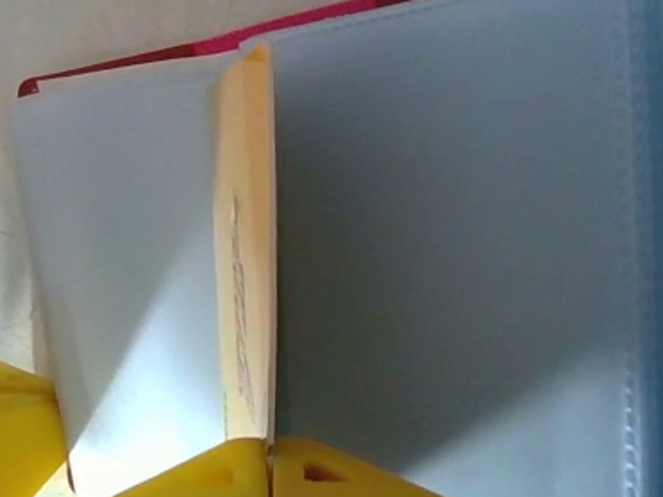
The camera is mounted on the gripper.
Operator: How far is the surface at (145, 24) from me, looking through this camera in centimetres?
Robot: Around 14.1 cm.
Operator: how far away is the surface at (22, 363) from the camera in this shot
In centimetres, please.
Robot: 19.2 cm.
Operator: The surface at (295, 219) or the surface at (511, 356): which one is nearer the camera?
Robot: The closer one is the surface at (511, 356).
Operator: the surface at (159, 136) or the surface at (583, 67) nearer to camera
Robot: Pretty sure it's the surface at (583, 67).
Operator: What's the camera's distance to the surface at (342, 252) in centimetres?
Robot: 10.7 cm or so.
